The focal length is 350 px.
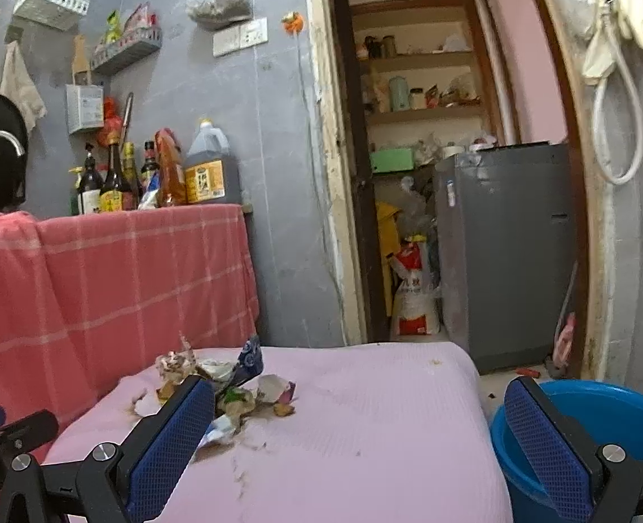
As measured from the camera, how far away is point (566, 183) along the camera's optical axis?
1032 millimetres

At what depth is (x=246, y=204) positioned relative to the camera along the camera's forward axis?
0.910 metres

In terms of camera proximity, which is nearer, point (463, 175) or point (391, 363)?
point (391, 363)

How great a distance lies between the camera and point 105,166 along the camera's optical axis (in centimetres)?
83.1

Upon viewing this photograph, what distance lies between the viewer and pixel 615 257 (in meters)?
0.689

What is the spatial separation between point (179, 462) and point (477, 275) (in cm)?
122.5

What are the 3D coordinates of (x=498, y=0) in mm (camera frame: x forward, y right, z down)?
(1366, 948, -1511)

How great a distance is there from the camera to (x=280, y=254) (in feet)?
2.991

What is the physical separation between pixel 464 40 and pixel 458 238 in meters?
1.530

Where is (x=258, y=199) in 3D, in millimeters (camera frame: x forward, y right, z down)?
(902, -169, -165)

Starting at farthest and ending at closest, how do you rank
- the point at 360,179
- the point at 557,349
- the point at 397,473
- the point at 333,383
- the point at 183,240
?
the point at 360,179 > the point at 557,349 > the point at 183,240 > the point at 333,383 > the point at 397,473

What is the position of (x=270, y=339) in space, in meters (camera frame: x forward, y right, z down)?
(0.951, -0.145, 0.217)

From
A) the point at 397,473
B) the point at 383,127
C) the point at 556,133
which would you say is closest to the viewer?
the point at 397,473

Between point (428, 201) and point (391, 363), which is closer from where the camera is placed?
point (391, 363)

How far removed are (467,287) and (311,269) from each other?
0.612 m

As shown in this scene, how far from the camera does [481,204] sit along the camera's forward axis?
1.109 m

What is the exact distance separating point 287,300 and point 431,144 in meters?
1.487

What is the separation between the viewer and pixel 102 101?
2.867 feet

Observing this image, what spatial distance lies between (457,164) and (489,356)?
73.7 cm

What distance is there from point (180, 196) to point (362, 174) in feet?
3.352

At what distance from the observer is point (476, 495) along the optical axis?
180 mm

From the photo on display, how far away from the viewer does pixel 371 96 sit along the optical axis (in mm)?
1981

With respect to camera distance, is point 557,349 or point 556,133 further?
point 556,133
